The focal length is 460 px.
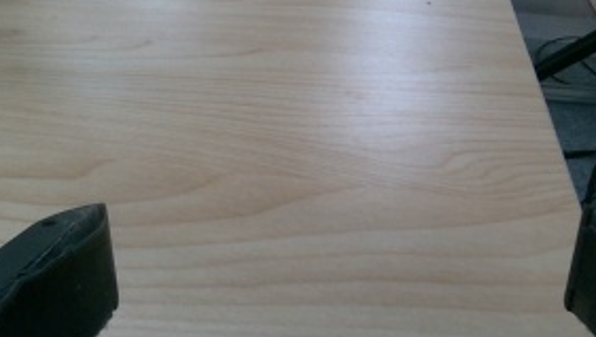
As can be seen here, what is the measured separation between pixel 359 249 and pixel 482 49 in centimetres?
15.8

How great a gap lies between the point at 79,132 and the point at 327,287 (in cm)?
13.8

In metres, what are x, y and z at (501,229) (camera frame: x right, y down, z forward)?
(0.078, 0.024, 0.175)

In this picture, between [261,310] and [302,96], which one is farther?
[302,96]

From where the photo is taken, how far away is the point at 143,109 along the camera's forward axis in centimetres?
22.7

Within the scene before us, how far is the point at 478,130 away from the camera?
215mm

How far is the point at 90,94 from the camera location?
23.6cm

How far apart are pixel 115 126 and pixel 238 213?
81 mm

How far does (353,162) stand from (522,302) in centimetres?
8.5

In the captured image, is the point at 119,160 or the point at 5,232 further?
the point at 119,160

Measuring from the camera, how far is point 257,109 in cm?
22.6

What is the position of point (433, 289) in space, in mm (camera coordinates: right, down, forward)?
(47, 42, 157)

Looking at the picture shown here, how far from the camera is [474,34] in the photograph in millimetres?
274

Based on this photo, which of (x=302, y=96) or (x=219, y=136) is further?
(x=302, y=96)

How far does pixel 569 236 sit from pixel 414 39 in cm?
14.6

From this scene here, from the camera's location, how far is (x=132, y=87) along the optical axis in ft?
0.782

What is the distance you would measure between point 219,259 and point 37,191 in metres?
0.086

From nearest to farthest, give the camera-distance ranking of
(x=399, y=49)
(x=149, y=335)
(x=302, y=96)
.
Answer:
(x=149, y=335), (x=302, y=96), (x=399, y=49)

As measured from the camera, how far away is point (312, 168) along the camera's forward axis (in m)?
0.198

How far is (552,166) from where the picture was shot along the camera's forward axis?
199 mm

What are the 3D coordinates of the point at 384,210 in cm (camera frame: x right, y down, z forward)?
(3.4, 1.7, 18.2)

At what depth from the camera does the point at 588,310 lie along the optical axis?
0.081 meters

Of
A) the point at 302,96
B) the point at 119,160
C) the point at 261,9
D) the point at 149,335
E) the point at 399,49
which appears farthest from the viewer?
the point at 261,9
